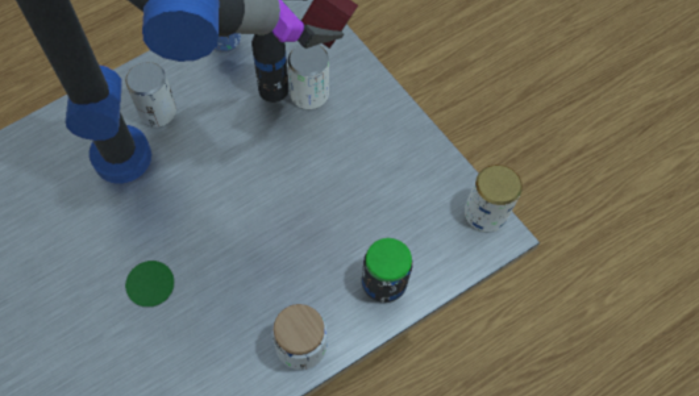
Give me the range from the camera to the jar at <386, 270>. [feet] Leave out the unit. 3.6
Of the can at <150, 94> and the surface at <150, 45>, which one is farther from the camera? can at <150, 94>
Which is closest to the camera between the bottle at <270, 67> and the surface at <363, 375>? bottle at <270, 67>
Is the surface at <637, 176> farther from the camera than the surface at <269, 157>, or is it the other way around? surface at <637, 176>
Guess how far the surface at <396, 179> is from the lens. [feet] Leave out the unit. 4.3
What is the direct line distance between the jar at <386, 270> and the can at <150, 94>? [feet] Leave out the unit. 1.7
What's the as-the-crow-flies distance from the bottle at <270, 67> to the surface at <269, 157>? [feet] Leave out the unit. 0.5
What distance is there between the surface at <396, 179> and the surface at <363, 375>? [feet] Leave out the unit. 2.8
